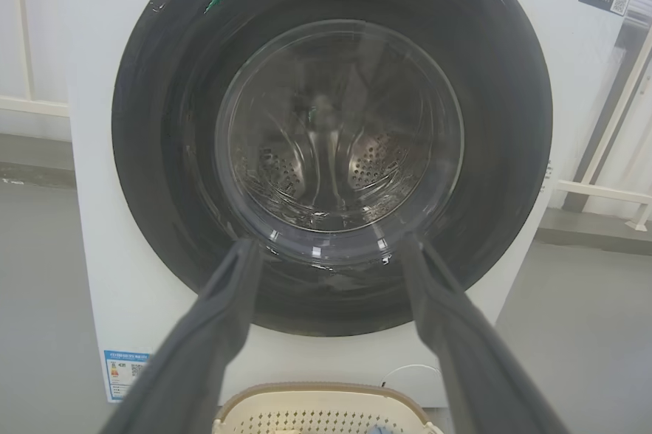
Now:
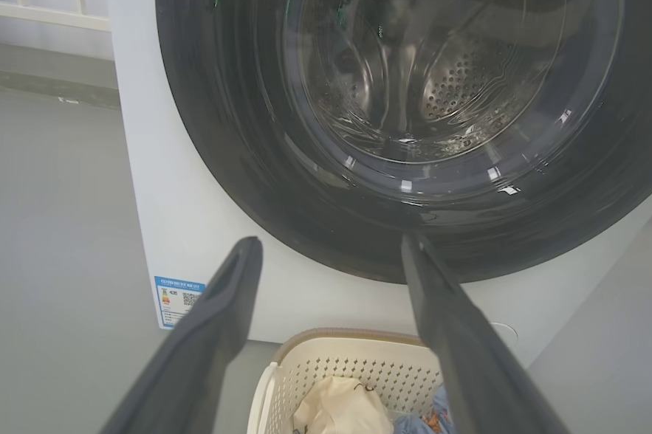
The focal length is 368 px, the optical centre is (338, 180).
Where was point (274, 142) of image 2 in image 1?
[211, 222]
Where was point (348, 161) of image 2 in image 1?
[272, 234]
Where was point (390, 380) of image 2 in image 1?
[329, 428]
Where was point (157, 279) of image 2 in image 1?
[106, 353]
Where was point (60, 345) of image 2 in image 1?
[6, 428]
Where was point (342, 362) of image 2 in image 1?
[283, 415]
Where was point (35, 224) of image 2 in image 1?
out of view
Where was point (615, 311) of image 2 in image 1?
[536, 345]
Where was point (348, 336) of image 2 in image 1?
[287, 390]
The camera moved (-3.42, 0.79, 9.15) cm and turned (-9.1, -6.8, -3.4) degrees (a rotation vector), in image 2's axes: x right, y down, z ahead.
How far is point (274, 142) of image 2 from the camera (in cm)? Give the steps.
In image 1: (211, 222)
Lens distortion: small
Corrected for the turn = (211, 222) rotated by (9.1, 6.8, 3.4) degrees = (258, 157)
Shift in x = 258 - 274 = -16 px
Pixels from centre = 258 - 338 = -80 px
Depth = (focal length · move right - pixels from centre · move ahead) / shift = (368 · (-3.42) - (-80) · 9.15) / (-16) = (-1258.56 - (-732)) / (-16) = -526.56 / (-16) = 32.9 cm
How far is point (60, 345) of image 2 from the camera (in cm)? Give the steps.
In image 1: (6, 428)
Lens distortion: too large to triangulate
Depth ≈ 49.2 cm
